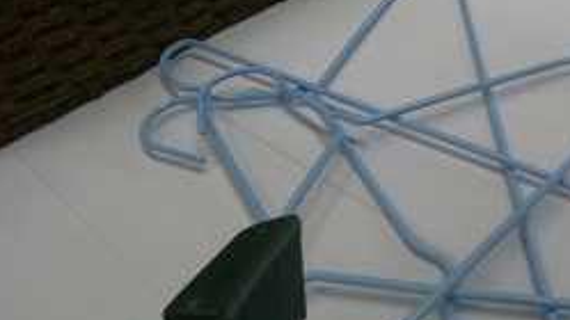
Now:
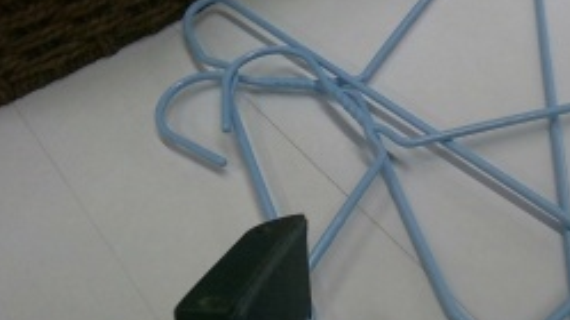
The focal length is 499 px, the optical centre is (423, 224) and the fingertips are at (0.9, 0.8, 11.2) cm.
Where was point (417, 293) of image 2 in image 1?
[382, 234]
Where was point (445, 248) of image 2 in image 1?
[403, 198]
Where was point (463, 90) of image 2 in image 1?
[407, 81]
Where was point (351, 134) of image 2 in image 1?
[314, 127]
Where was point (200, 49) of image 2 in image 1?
[175, 79]
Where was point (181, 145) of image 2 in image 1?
[164, 153]
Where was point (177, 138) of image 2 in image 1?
[160, 148]
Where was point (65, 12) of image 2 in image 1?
[56, 61]
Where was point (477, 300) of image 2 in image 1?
[434, 232]
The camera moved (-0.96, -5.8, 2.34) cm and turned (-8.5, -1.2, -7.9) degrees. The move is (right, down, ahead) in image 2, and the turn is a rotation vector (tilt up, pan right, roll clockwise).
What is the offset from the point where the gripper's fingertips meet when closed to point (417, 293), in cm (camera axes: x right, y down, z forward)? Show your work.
Match in image 1: (382, 234)
Lens distortion: small
With the camera's turn undone = (382, 234) rotated by (8.5, 1.2, 7.9) degrees = (396, 155)
Shift in y = 155 - 293 = -138 px
Pixels from centre = 155 - 224 = -69 px
Depth = (focal length × move down - pixels from centre × move ahead) / shift = (499 × (-5.8) - (-69) × 2.34) / (-138) = (-2894.2 - (-161.46)) / (-138) = -2732.74 / (-138) = 19.8 cm
Right of the camera = (x - centre x) × depth / focal length = (417 - 423) × 19.8 / 499 = -0.2 cm
Down from the camera = (y - centre y) × depth / focal length = (293 - 224) × 19.8 / 499 = 2.7 cm
Offset = (right, down, depth) - fingertips = (-0.2, 2.7, 19.8) - (0.9, 0.8, 11.2) = (-1.1, 1.9, 8.6) cm
Between the fingers? no
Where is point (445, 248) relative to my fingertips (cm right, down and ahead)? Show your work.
Match in image 1: (403, 198)
Lens distortion: small
With the camera's turn undone = (403, 198) rotated by (8.5, 1.2, 7.9) degrees = (422, 121)
Shift in y = 121 - 248 = -127 px
Pixels from centre = 121 - 224 = -103 px
Depth = (focal length × move down - pixels from centre × move ahead) / shift = (499 × (-5.8) - (-103) × 2.34) / (-127) = (-2894.2 - (-241.02)) / (-127) = -2653.18 / (-127) = 20.9 cm
Right of the camera = (x - centre x) × depth / focal length = (445 - 423) × 20.9 / 499 = 0.9 cm
Down from the camera = (y - centre y) × depth / focal length = (248 - 224) × 20.9 / 499 = 1.0 cm
Offset = (right, down, depth) - fingertips = (0.9, 1.0, 20.9) - (0.9, 0.8, 11.2) = (0.0, 0.2, 9.7) cm
Between the fingers? no
